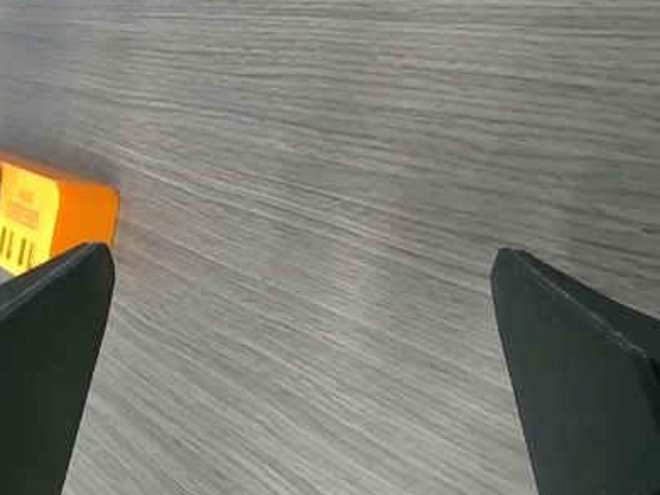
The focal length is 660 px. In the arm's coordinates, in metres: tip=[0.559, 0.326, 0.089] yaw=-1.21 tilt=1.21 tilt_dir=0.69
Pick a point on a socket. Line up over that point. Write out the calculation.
Socket: at (48, 220)
Where the gripper would land: (441, 277)
Offset right in the picture ≈ -0.177 m
Offset up in the picture ≈ 0.030 m
Picture right, in the arm's axes = (cos(yaw), sin(yaw)) = (cos(-1.21), sin(-1.21)) = (0.353, -0.936)
Picture up, in the arm's axes = (-sin(yaw), cos(yaw)) = (0.936, 0.353)
Move = offset right × picture right + offset up × picture up = -0.177 × (0.353, -0.936) + 0.030 × (0.936, 0.353) = (-0.034, 0.176) m
Target = tip + move = (0.559, 0.326) + (-0.034, 0.176) = (0.525, 0.502) m
Distance to move = √((-0.034)² + 0.176²) = 0.179 m
Already lined up (within 0.02 m)? 0.179 ≥ 0.02, so no
